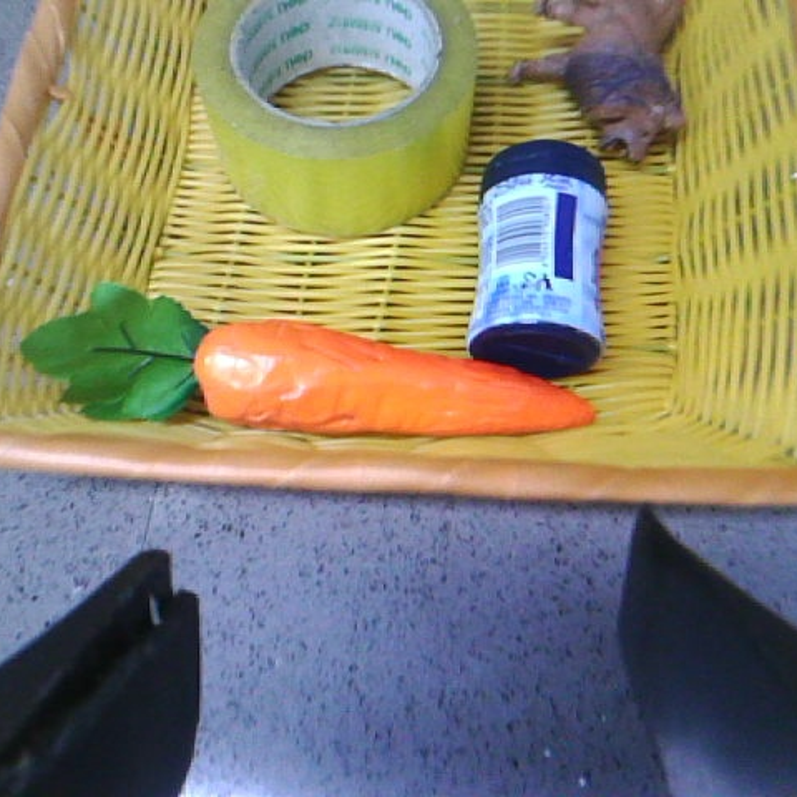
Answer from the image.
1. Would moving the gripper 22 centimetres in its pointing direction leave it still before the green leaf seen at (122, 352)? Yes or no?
No.
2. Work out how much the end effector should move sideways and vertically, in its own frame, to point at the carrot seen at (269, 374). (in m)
In the gripper frame, pointing the fingers straight at the carrot seen at (269, 374) calls for a shift of 0.044 metres left and 0.024 metres down.
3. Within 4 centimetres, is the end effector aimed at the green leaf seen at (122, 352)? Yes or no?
No.
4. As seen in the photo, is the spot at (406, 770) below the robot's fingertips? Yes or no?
Yes.
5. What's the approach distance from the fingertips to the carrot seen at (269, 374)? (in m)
0.159 metres ahead.
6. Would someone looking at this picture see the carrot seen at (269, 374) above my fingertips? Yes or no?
Yes.
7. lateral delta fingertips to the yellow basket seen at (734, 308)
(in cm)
12.0 centimetres right or so.
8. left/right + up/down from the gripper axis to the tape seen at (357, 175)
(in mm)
Aligning the claw with the tape seen at (357, 175) in the gripper frame takes 16 millimetres left and 35 millimetres up.
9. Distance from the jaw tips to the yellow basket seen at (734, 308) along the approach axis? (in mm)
189 millimetres.
